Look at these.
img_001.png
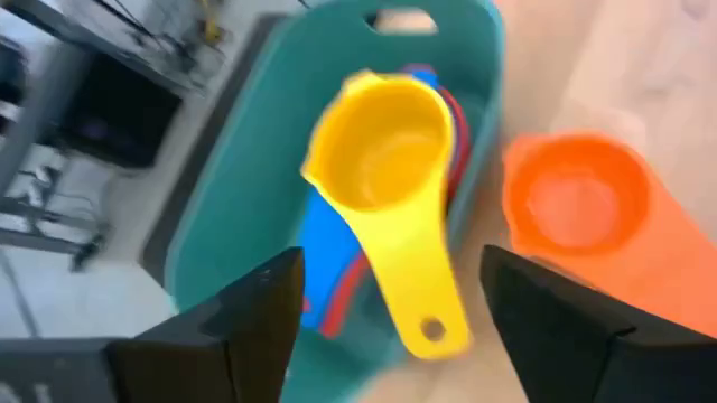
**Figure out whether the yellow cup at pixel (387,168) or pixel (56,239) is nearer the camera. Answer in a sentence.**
That would be the yellow cup at pixel (387,168).

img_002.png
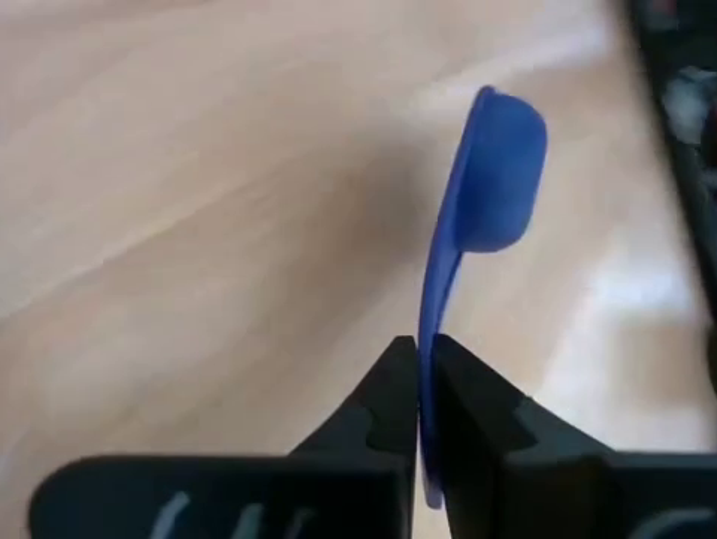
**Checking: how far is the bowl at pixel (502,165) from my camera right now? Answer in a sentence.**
The bowl at pixel (502,165) sits about 138 mm away.

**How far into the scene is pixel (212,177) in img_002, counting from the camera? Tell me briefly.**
Approximately 126 mm.

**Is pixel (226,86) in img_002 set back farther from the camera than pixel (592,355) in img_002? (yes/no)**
No

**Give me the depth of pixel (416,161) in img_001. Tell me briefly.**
Somewhere near 192 mm.

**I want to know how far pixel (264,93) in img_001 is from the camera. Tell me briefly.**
228 mm, roughly.

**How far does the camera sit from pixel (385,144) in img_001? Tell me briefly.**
Looks like 204 mm.

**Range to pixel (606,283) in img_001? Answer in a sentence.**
That's 150 mm.

